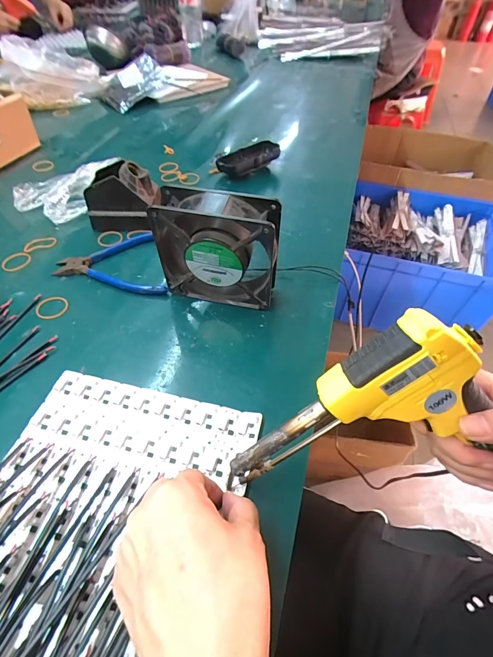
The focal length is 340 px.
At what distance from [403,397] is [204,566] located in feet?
0.46

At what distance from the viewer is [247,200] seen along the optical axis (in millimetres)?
312

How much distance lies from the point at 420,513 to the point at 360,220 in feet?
3.31

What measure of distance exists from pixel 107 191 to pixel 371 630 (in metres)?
0.58

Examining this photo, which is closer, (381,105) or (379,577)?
(379,577)

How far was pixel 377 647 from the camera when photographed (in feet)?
1.08

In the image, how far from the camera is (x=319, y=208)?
0.52m

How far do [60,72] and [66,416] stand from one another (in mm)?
870

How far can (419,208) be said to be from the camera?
147.7 centimetres

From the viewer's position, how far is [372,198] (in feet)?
5.11

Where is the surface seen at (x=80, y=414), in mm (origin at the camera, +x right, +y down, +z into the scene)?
(-147, 76, 299)

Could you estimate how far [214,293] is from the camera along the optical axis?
392 millimetres

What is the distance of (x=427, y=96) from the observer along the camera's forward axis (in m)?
1.92

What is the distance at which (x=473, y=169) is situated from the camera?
5.843 feet

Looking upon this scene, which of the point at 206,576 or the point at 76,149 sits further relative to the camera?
the point at 76,149

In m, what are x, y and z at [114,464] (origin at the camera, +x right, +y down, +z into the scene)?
(-0.106, 0.109, 0.272)

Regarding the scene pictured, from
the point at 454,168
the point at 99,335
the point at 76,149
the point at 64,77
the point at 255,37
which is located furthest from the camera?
the point at 454,168

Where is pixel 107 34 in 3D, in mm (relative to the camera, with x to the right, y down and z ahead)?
(-383, -809, 933)

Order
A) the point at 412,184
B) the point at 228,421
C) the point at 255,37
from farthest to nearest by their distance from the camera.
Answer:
the point at 412,184 → the point at 255,37 → the point at 228,421

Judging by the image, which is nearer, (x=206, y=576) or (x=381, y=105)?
(x=206, y=576)

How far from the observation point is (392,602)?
0.35 m

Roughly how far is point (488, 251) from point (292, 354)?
55.37 inches

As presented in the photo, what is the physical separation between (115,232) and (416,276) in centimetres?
102.4
